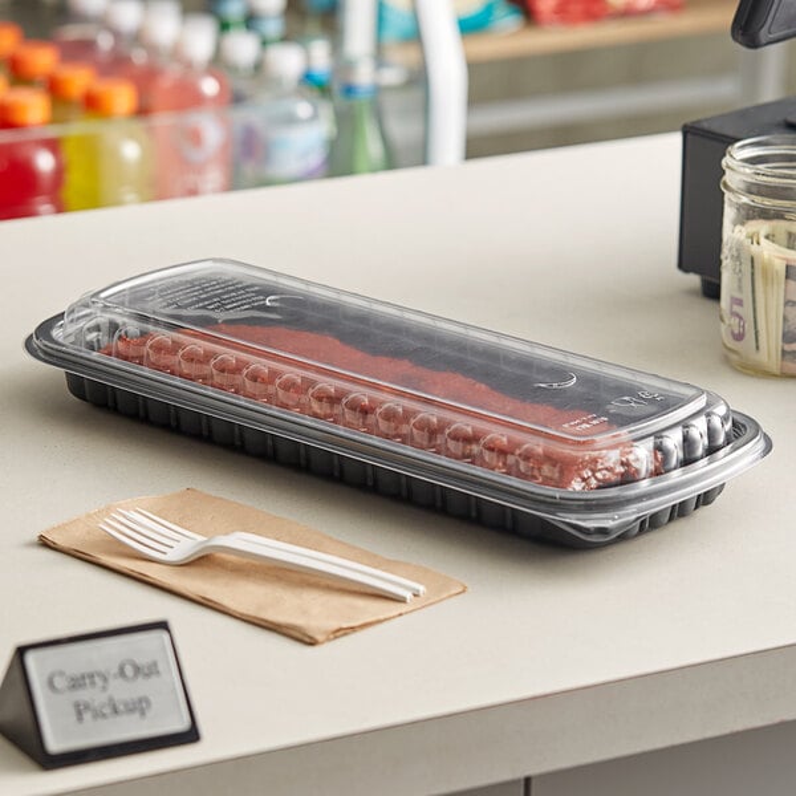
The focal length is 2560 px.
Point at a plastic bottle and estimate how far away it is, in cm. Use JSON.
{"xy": [193, 117], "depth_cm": 239.4}
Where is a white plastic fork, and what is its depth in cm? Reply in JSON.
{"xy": [246, 544], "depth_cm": 120.9}
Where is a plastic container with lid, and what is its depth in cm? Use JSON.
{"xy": [399, 403], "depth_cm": 128.9}
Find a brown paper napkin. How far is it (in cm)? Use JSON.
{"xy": [250, 577], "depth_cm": 121.0}
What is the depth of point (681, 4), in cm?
341.9
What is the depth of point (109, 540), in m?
1.25
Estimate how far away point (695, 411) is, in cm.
128.0
